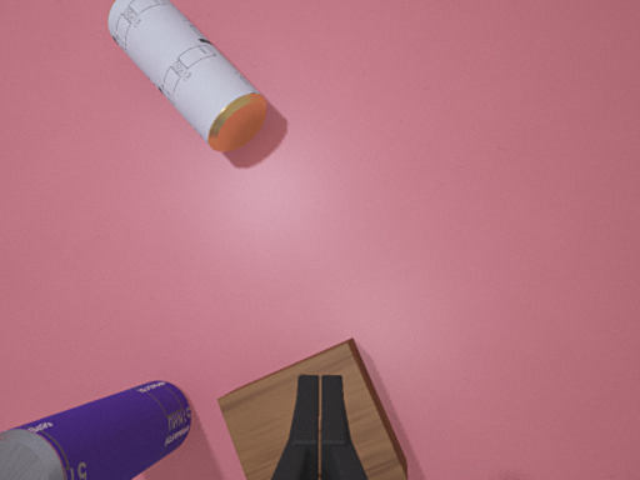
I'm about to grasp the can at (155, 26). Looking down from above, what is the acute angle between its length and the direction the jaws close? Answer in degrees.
47 deg
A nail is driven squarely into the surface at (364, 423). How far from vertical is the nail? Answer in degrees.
0 deg
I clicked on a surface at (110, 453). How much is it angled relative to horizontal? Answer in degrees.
90 deg
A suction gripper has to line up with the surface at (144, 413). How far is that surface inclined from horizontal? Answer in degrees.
90 deg
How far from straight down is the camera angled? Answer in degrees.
12 deg
